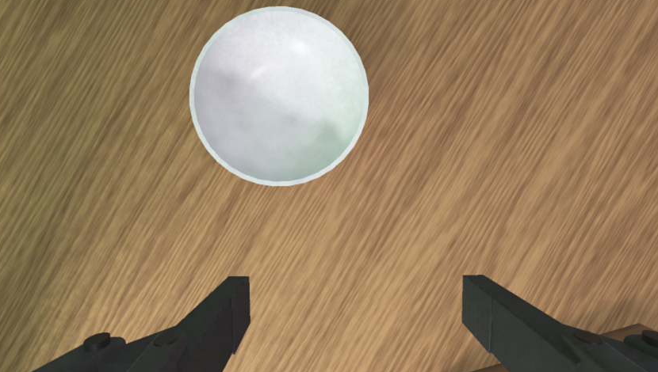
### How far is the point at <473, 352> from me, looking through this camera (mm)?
217 millimetres.

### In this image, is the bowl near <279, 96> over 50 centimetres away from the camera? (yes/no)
No.

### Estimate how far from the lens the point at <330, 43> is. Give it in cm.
18.8 centimetres.

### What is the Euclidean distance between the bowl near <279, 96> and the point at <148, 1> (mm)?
124 millimetres.

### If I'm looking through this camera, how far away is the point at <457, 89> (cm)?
21.3 centimetres.

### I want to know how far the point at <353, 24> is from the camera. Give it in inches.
8.3 inches.

